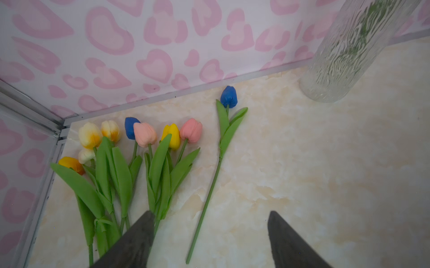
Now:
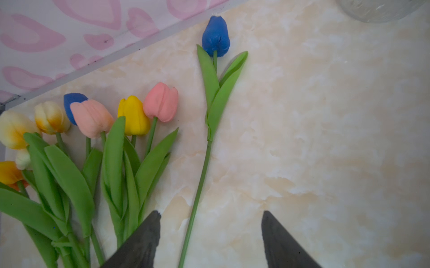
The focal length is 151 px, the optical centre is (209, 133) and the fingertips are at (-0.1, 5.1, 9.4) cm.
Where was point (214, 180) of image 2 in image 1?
[221, 185]
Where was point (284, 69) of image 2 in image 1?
[269, 120]
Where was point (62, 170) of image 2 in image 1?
[118, 165]
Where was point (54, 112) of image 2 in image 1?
[114, 127]
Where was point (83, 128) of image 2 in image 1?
[140, 139]
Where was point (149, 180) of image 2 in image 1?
[178, 179]
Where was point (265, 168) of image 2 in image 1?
[256, 179]
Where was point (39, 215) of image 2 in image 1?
[92, 196]
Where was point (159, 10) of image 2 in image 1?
[193, 76]
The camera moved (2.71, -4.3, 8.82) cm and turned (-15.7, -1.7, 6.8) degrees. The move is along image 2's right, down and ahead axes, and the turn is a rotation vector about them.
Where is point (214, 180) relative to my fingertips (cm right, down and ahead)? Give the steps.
Match in image 1: (221, 185)
Lens distortion: small
Corrected for the turn = (221, 185) rotated by (15.7, 1.7, -6.8) degrees = (228, 140)
Shift in y = 140 - 180 = -40 px
Pixels from centre = 140 - 133 = 7 px
Depth = (focal length * move down - pixels from centre * move ahead) / shift = (151 * (-4.3) - 7 * 8.82) / (-40) = (-649.3 - 61.74) / (-40) = -711.04 / (-40) = 17.8 cm
Right of the camera ≈ 0.6 cm
Down from the camera ≈ 5.2 cm
From the fingertips = (right, down, depth) - fingertips = (0.6, 5.2, 17.8) - (-0.1, 5.1, 9.4) = (0.7, 0.1, 8.4) cm
Between the fingers? no
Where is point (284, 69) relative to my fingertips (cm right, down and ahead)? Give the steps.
Match in image 1: (269, 120)
Lens distortion: small, but non-square pixels can throw off triangulation
Depth by eye ≈ 17.9 cm
Right of the camera ≈ 9.0 cm
Down from the camera ≈ -7.2 cm
From the fingertips = (right, down, depth) - fingertips = (9.0, -7.2, 17.9) - (-0.1, 5.1, 9.4) = (9.1, -12.3, 8.5) cm
Between the fingers? no
